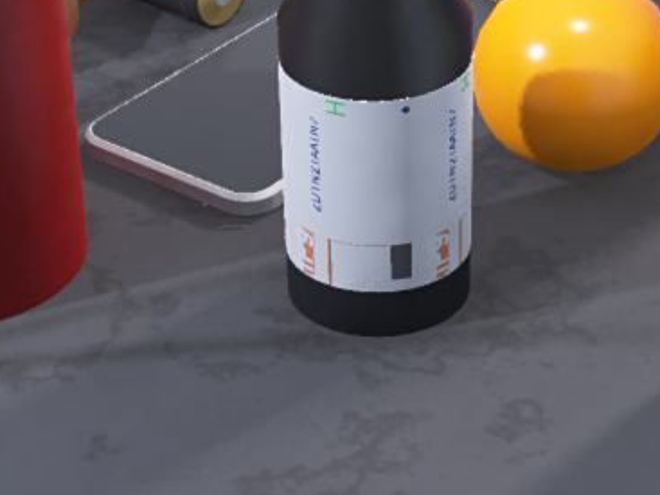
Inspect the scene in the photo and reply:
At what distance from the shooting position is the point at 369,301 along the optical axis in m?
0.627

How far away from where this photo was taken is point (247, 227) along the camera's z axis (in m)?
0.682

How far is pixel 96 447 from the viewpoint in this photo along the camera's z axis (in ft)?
1.949

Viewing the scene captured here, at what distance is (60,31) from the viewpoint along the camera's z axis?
0.625 metres

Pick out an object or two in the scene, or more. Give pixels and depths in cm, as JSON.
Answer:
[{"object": "bottle", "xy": [376, 110], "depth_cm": 59.4}]

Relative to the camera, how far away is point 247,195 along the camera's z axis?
68.2 cm

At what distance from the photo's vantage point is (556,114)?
26.44 inches
